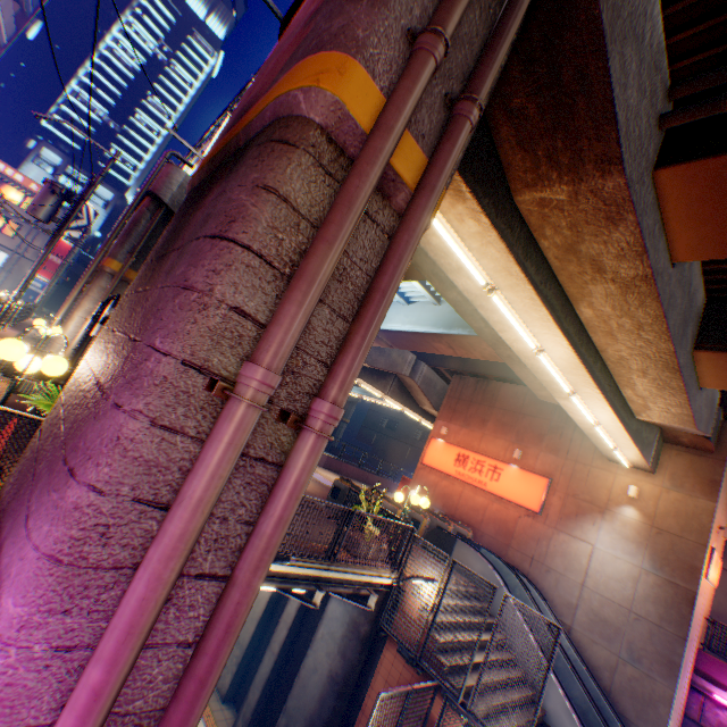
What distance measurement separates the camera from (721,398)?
13.6 meters

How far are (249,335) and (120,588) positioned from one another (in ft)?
5.26

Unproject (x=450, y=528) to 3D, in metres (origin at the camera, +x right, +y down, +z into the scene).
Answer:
(3.80, 7.22, 15.88)

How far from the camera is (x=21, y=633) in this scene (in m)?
1.80

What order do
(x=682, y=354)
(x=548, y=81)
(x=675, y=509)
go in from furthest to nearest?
(x=675, y=509) > (x=682, y=354) > (x=548, y=81)

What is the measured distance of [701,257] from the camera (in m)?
6.00

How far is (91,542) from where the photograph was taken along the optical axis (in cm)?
193

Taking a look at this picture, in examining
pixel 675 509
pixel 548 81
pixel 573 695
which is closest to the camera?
pixel 548 81

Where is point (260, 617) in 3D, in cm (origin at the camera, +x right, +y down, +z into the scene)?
(-333, 823, 1179)

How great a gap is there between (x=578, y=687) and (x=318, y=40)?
52.9 feet

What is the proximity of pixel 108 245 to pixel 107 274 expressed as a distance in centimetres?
115

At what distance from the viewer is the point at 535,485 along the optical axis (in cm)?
1627

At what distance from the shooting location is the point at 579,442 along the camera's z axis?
16047 millimetres

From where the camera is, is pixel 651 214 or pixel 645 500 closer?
pixel 651 214

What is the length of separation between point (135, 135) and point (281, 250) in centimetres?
8165

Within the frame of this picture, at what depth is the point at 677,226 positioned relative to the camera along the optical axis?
18.6 feet

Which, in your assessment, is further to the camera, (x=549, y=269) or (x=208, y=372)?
(x=549, y=269)

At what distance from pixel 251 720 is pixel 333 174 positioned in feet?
46.5

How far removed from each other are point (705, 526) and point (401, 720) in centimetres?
1211

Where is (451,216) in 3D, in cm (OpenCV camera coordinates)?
(131, -219, 542)

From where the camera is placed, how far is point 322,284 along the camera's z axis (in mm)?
2213

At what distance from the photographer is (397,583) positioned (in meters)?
9.55

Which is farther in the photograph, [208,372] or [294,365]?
[294,365]
